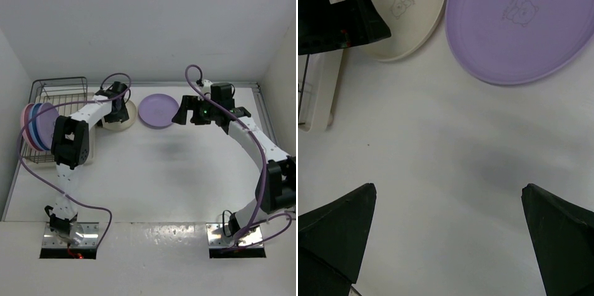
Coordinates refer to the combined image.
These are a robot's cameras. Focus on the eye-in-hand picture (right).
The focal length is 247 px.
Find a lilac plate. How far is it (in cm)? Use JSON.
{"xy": [523, 37], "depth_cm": 30.7}
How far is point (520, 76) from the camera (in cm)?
30.5
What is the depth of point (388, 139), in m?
0.42
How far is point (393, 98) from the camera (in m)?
0.41
